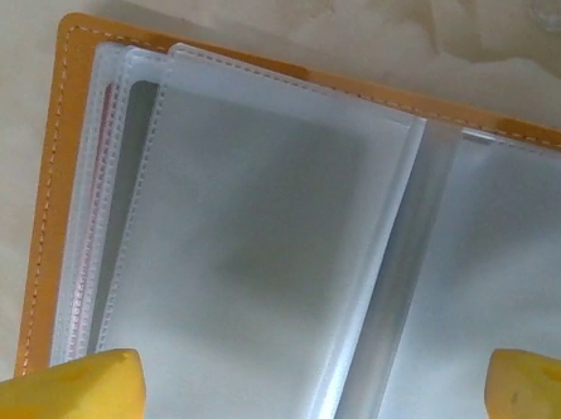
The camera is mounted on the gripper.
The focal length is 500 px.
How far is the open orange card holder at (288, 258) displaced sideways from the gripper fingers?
0.6 cm left
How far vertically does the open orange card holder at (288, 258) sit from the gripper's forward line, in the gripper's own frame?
0.9 cm up
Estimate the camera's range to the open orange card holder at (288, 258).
11.3 cm
